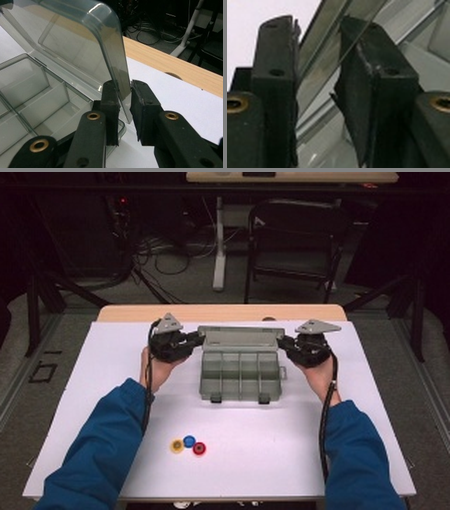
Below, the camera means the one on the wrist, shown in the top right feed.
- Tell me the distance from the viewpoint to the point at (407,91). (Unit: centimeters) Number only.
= 7.8
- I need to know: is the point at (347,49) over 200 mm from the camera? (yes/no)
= no
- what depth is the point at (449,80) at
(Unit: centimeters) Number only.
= 21.1
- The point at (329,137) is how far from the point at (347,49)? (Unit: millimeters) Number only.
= 131
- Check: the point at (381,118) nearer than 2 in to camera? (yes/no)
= no
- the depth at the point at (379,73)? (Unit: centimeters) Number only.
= 7.8
